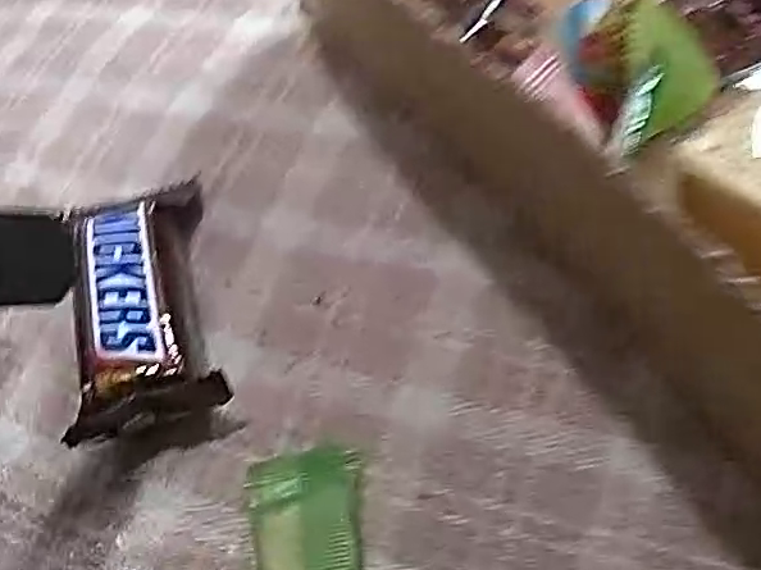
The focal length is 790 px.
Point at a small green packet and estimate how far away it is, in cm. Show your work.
Pixel: (310, 565)
Edges: (253, 563), (364, 553)
Size in pixels = sqrt((364 - 253)^2 + (563 - 553)^2) = 111 px
True size ≈ 2.4 cm
Depth = focal length * true size / size in pixels = 790 * 2.4 / 111 = 17.1 cm
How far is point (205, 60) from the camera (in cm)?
23.8
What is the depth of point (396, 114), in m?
0.213
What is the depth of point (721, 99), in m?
0.155
